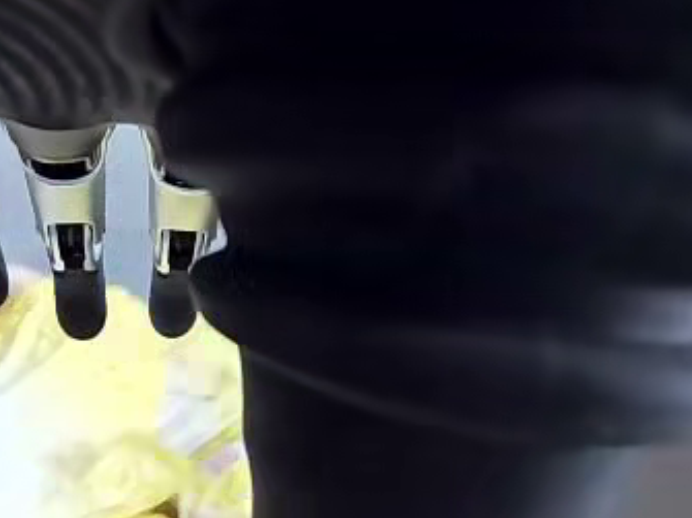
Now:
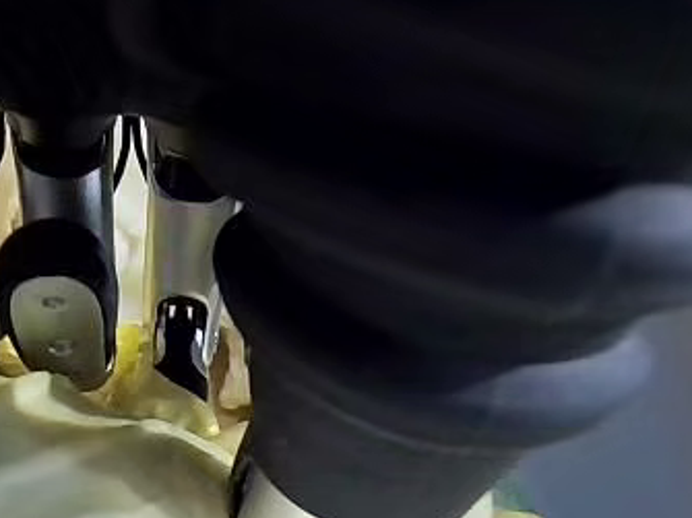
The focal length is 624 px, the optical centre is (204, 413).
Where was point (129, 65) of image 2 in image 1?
on the gripper
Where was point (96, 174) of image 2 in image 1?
on the gripper
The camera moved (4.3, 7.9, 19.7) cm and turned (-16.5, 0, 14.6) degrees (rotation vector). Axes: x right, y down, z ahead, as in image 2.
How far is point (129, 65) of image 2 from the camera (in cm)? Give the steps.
Match in image 1: it moves with the camera, so can't triangulate
Depth by eye ≈ 6.4 cm
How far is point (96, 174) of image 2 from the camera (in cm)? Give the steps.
Match in image 1: it moves with the camera, so can't triangulate
Depth by eye ≈ 11.3 cm
